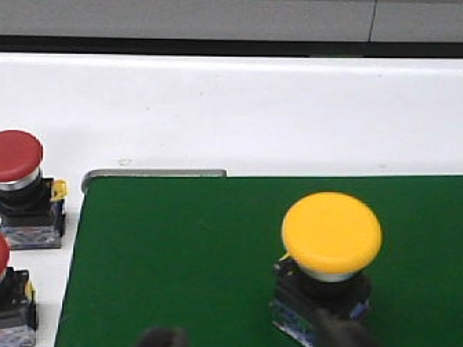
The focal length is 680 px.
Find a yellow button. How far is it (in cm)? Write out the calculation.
Pixel: (331, 230)
Endpoints: (282, 232), (380, 232)
Apparent size = 380 − 282 = 98 px
Physical size ≈ 3.9 cm
Distance = focal length × physical size / apparent size = 680 × 3.9 / 98 = 27.1 cm
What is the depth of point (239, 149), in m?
0.478
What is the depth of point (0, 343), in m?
0.372
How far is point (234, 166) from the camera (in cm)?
46.8
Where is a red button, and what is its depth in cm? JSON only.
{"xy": [7, 156], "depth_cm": 37.3}
